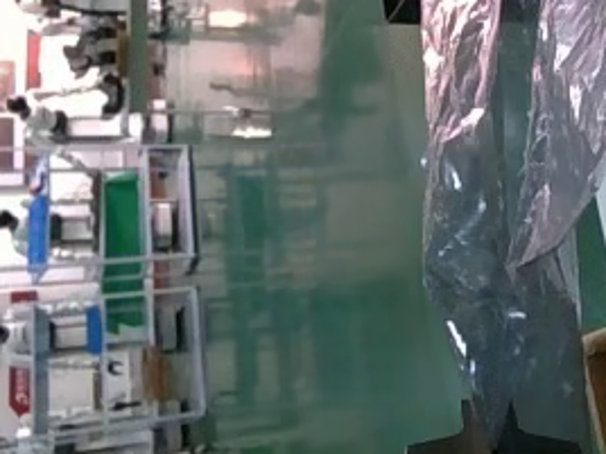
more distant of the point at <335, 138> / the point at <37, 224> = point at <37, 224>
the point at <96, 432> → the point at <297, 418> length (meters) = 2.3
the point at <344, 77> z-depth (meters) = 3.8
